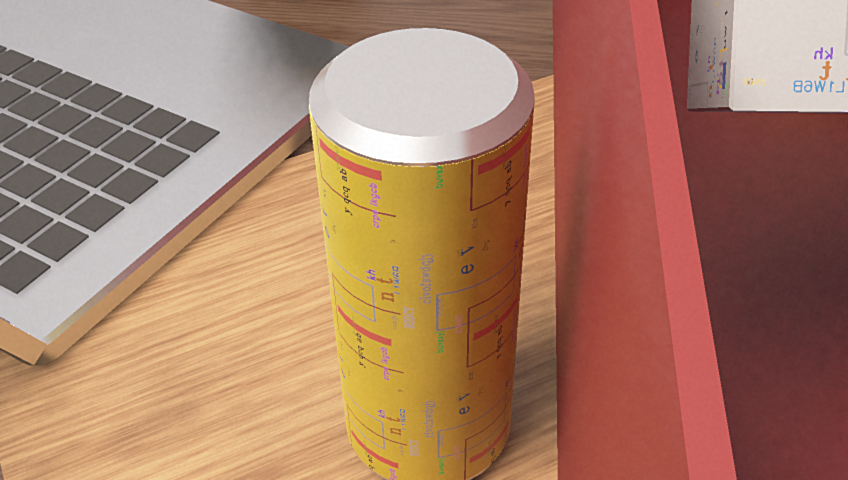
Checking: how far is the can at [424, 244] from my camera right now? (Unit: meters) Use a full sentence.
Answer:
From the look of it, the can at [424, 244] is 0.226 meters from the camera.
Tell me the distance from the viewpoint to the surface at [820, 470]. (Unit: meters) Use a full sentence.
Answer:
From the viewpoint of this photo, the surface at [820, 470] is 0.300 meters away.
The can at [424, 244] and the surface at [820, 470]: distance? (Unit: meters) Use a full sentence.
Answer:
Measured in 3D, the distance from the can at [424, 244] to the surface at [820, 470] is 0.158 meters.
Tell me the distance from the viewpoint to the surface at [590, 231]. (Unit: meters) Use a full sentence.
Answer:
The distance between the camera and the surface at [590, 231] comes out to 0.234 meters.
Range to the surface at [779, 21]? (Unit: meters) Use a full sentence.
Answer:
The surface at [779, 21] has a depth from the camera of 0.207 meters.
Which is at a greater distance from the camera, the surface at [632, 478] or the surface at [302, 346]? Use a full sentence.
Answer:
Measured from the camera, the farther of the surface at [632, 478] and the surface at [302, 346] is the surface at [302, 346].
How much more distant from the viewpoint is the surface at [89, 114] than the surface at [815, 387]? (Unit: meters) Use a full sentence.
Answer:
Behind the surface at [815, 387], at a greater camera distance, sits the surface at [89, 114], by 0.103 meters.
